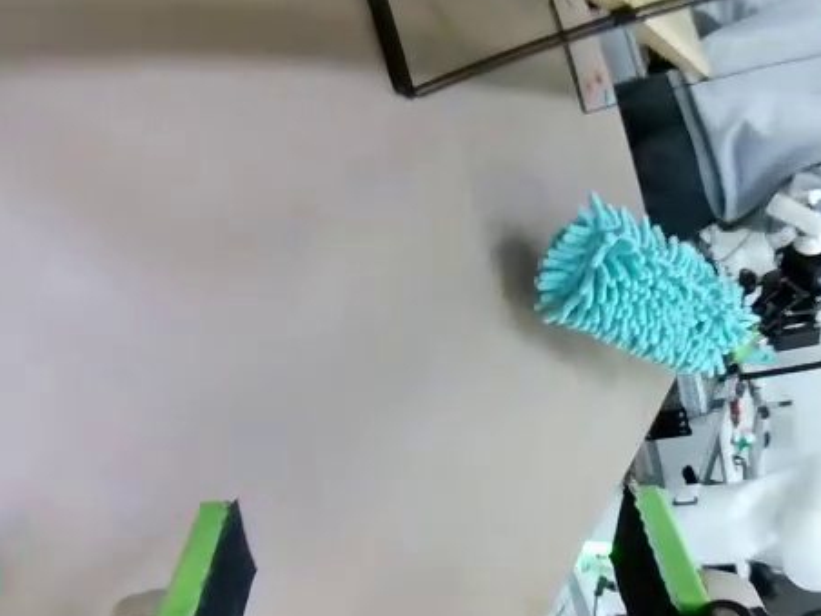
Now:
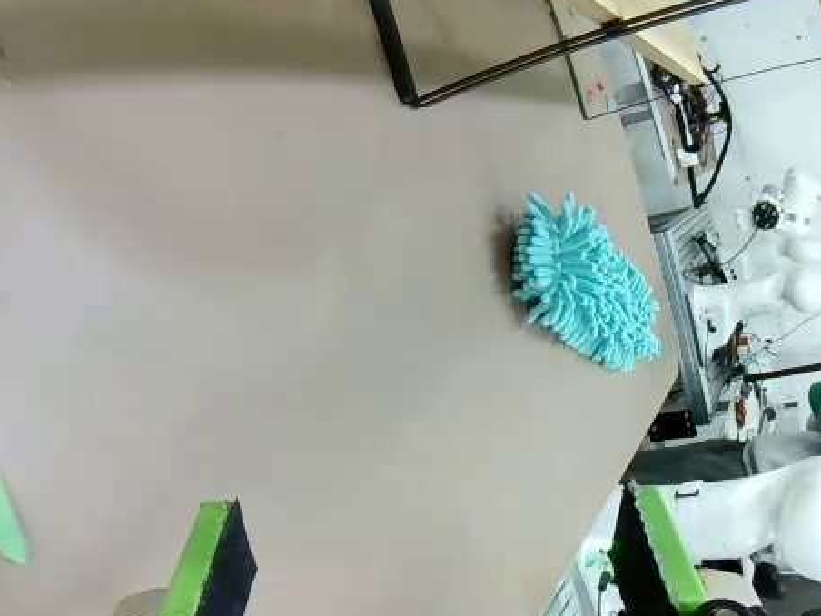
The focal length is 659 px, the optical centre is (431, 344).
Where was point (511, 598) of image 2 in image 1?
[511, 611]
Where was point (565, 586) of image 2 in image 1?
[561, 591]
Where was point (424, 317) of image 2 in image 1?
[420, 319]
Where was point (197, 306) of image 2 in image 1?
[177, 311]
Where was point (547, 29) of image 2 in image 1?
[546, 20]
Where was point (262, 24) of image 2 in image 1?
[250, 8]
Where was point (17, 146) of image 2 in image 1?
out of view
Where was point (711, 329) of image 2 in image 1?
hidden
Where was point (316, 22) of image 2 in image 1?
[308, 7]
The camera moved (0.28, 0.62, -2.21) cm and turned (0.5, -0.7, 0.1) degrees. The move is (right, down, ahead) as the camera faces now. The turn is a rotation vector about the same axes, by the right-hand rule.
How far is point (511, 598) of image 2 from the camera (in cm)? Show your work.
Same point in image 1: (511, 611)
Lens distortion: too large to triangulate
Estimated depth ≈ 45.3 cm
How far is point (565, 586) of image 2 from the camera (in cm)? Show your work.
Same point in image 1: (561, 591)
Lens distortion: too large to triangulate
Estimated depth ≈ 86.4 cm
